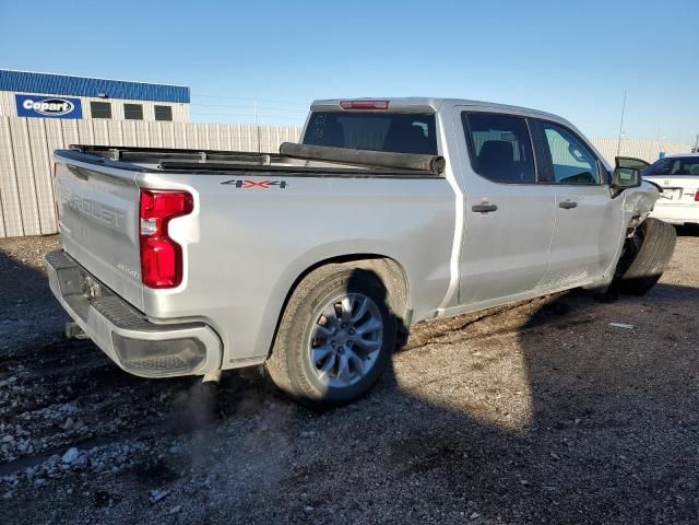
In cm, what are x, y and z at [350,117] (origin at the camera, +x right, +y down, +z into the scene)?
(0, -127, 471)

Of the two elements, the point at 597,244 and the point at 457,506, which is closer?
the point at 457,506

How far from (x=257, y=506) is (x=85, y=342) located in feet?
8.66

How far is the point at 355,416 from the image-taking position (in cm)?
336

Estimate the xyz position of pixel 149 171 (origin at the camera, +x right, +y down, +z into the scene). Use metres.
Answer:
(-0.94, -0.43, 2.51)

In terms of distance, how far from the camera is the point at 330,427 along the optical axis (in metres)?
3.23

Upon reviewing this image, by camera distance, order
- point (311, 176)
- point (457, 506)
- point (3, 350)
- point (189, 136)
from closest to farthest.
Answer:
point (457, 506), point (311, 176), point (3, 350), point (189, 136)

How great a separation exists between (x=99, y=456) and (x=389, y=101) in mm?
3183

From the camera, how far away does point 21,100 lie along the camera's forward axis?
26812 millimetres

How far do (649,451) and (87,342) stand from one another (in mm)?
4115

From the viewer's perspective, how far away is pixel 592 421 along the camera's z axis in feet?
10.9

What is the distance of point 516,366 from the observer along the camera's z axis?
414 cm

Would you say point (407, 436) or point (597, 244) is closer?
point (407, 436)

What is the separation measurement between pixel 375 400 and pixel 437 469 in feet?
2.69

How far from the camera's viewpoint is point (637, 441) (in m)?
3.10

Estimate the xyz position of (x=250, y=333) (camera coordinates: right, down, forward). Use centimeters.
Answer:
(-53, 38, 289)

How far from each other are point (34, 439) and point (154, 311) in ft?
3.99

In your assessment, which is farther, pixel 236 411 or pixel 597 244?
pixel 597 244

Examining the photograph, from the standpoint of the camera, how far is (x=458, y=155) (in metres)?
3.79

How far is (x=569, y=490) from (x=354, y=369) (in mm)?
1402

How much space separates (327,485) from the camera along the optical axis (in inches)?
106

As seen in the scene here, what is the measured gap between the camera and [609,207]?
16.4 ft

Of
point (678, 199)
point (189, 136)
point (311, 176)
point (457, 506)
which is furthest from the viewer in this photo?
point (189, 136)
